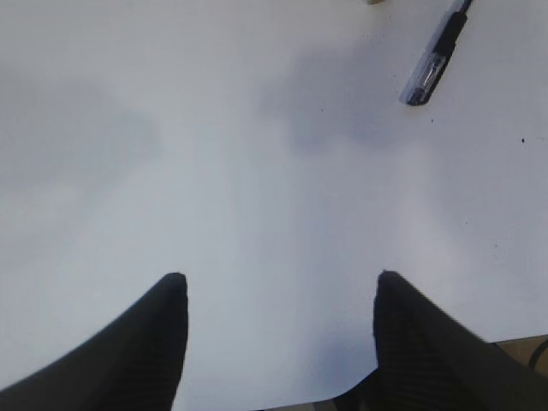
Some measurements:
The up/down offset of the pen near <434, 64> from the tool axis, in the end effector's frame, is 50 millimetres up.
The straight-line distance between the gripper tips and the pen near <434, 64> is 226 millimetres.
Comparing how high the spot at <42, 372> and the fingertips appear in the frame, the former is lower.
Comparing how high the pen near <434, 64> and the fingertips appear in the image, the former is higher.
